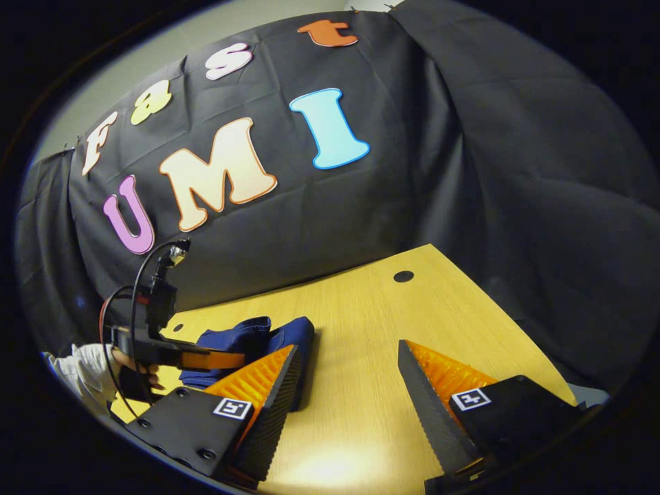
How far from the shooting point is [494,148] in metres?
0.51

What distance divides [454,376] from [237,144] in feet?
2.45

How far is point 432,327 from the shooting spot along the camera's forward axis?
365mm

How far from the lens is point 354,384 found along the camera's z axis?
0.984 feet

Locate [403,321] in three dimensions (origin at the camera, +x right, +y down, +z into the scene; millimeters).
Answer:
(151, 173, 414)

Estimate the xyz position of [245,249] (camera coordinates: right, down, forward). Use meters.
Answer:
(-0.277, 0.005, 0.688)

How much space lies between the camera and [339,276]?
0.72 m

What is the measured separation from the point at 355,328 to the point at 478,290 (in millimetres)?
295

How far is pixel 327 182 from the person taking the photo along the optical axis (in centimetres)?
63.4

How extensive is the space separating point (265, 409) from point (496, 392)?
10.5cm

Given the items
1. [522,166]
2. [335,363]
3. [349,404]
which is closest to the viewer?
[349,404]

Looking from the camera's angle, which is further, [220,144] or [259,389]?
[220,144]

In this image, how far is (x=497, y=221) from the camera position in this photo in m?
0.65

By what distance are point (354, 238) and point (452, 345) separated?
0.48 m

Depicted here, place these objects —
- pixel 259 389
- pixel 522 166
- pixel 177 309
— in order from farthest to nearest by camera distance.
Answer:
1. pixel 177 309
2. pixel 522 166
3. pixel 259 389

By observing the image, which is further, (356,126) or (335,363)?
(356,126)

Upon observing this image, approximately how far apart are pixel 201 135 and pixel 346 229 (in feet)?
2.04

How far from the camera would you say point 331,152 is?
605 mm

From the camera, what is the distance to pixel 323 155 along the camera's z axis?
60.5 cm

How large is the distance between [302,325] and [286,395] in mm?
351

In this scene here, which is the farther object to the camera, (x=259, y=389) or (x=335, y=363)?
(x=335, y=363)

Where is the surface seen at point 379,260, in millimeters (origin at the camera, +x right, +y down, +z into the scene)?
(171, 50, 746)

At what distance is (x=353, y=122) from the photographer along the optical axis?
57.8cm
